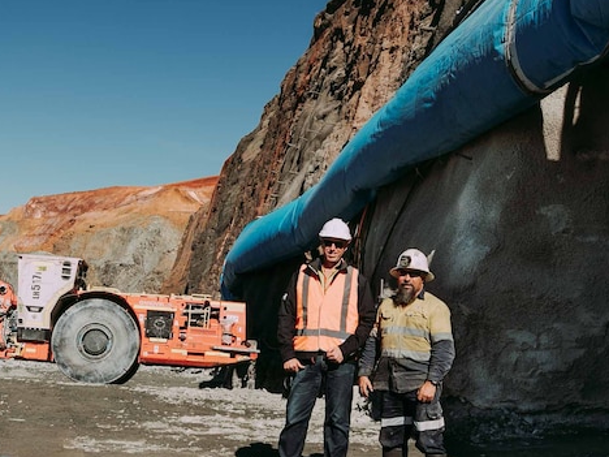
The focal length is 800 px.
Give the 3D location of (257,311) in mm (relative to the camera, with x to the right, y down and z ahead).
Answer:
(-1002, 1740, 16606)

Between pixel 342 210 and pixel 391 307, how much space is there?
18.0 feet

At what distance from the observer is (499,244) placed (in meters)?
7.82

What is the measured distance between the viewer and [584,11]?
6.08 m

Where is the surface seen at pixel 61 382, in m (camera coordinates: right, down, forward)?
(-3.60, 2.29, 11.52)

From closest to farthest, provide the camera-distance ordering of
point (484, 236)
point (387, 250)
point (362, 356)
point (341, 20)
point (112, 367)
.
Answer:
1. point (362, 356)
2. point (484, 236)
3. point (387, 250)
4. point (112, 367)
5. point (341, 20)

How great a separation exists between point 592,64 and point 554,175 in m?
1.38

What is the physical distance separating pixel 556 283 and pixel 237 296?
1093 centimetres

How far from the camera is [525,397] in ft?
25.1

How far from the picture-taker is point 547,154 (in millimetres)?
7729

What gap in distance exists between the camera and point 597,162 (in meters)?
7.74

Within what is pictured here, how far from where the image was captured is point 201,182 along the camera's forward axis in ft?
205

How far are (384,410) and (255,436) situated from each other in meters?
2.93

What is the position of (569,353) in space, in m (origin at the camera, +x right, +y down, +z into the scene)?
(2.43, 1.16, 7.67)

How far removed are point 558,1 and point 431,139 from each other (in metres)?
2.25

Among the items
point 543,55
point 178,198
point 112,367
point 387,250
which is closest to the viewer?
point 543,55

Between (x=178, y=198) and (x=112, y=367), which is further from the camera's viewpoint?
(x=178, y=198)

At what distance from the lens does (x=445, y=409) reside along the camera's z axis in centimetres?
793

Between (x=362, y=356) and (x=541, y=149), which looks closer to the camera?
(x=362, y=356)

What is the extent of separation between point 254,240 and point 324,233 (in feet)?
32.2

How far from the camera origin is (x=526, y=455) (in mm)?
6838

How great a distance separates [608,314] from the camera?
7653mm

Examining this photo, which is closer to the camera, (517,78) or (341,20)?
(517,78)
